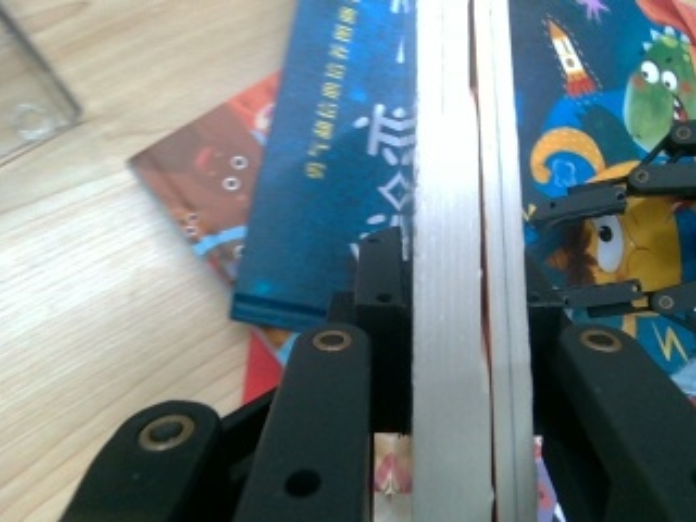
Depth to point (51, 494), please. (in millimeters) Approximately 198 mm.
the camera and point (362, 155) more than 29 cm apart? nope
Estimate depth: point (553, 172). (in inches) Looks like 8.8 in.
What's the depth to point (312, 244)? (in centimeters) That's 19.8 cm.
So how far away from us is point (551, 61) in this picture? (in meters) Looks like 0.229 m.
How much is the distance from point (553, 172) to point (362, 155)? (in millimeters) Close to 96 mm.
